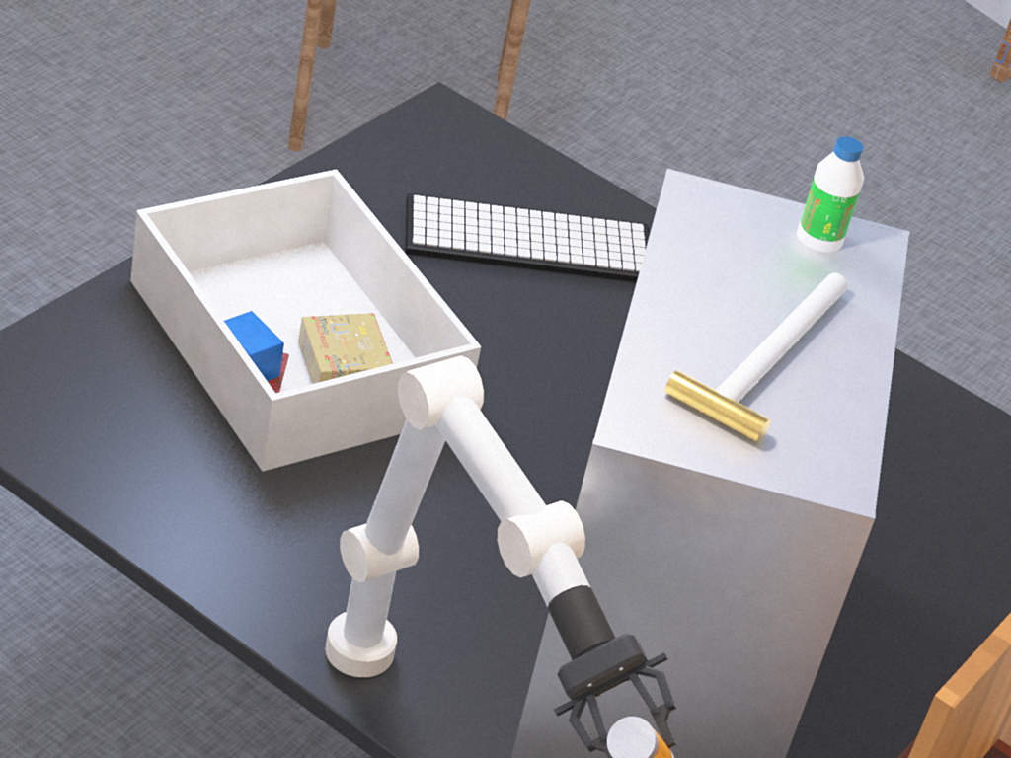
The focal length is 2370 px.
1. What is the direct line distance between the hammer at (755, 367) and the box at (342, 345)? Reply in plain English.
approx 0.81 m
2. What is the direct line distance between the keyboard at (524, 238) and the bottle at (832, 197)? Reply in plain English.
approx 0.85 m
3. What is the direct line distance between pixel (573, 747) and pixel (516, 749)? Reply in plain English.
approx 0.07 m
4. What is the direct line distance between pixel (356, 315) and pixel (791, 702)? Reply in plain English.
approx 0.92 m
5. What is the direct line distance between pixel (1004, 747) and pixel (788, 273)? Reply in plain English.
approx 0.58 m
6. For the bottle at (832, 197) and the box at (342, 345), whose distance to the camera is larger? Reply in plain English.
Probably the box.
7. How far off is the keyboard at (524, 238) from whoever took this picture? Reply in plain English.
It's roughly 3.41 m from the lens.
